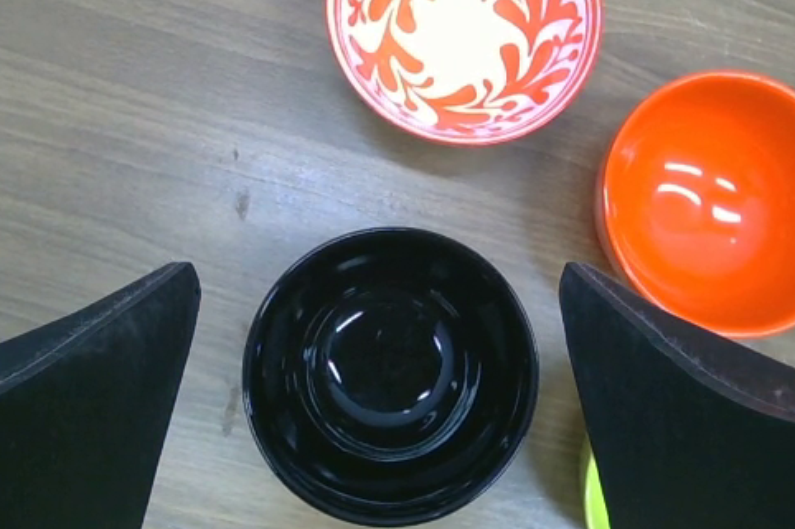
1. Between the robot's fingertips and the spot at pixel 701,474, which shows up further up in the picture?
The robot's fingertips are further up in the picture.
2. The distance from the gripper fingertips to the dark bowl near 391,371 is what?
The dark bowl near 391,371 sits 0.149 m from the gripper's fingertips.
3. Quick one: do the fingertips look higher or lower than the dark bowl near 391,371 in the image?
The fingertips are higher in the image.
